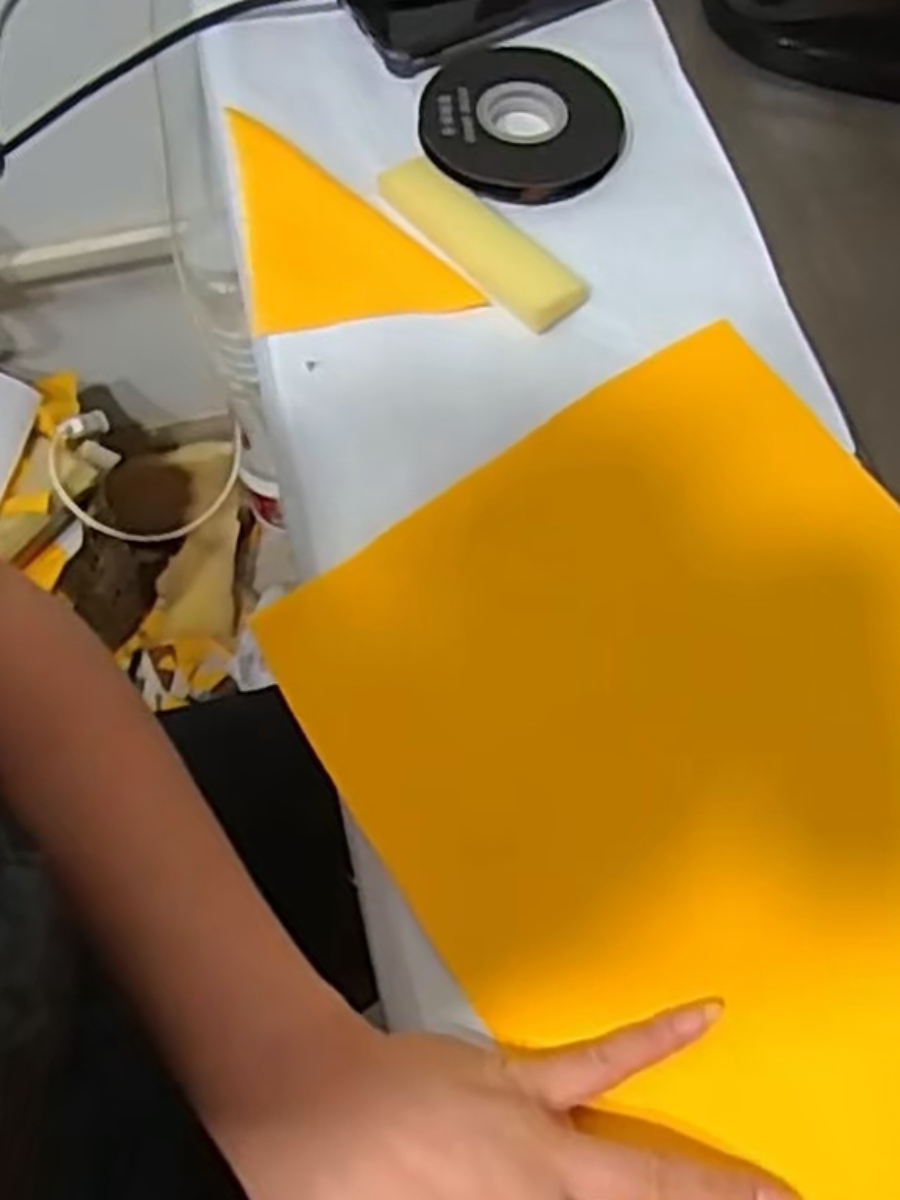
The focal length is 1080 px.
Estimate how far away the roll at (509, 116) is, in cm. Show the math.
Edges: (417, 125), (627, 125)
True size ≈ 11.1 cm
Size in pixels = 627 - 417 = 210 px
Distance = focal length * true size / size in pixels = 1080 * 11.1 / 210 = 57.1 cm
